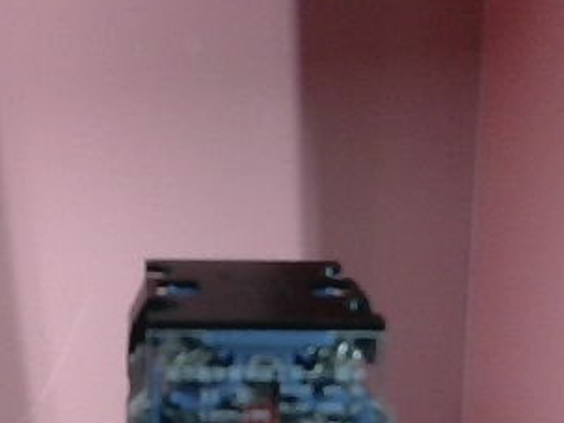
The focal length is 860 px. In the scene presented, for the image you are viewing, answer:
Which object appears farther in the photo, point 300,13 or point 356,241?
point 356,241

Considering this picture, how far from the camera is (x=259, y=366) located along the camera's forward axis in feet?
0.343

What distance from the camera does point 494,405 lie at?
30.9cm

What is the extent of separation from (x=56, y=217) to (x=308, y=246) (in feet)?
0.280

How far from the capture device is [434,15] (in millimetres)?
291

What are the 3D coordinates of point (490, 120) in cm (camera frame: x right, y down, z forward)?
(6.7, -2.9, 29.7)

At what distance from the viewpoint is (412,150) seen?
0.300 metres

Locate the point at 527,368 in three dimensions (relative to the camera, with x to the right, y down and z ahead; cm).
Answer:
(7.9, 5.1, 28.9)

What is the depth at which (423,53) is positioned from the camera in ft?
0.961

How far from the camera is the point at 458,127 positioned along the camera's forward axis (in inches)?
11.87

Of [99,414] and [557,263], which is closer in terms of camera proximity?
[557,263]

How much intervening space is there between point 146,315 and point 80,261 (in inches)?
7.20

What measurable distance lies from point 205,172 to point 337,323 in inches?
7.11

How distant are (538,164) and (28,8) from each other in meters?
0.160

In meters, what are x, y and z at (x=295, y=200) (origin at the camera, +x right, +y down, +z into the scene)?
(0.004, -0.004, 0.294)

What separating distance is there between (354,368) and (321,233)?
191 millimetres

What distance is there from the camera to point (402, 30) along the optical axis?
0.949ft

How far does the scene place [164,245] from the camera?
11.29 inches

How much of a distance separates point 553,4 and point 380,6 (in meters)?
0.051

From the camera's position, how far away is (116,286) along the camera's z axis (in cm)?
28.5
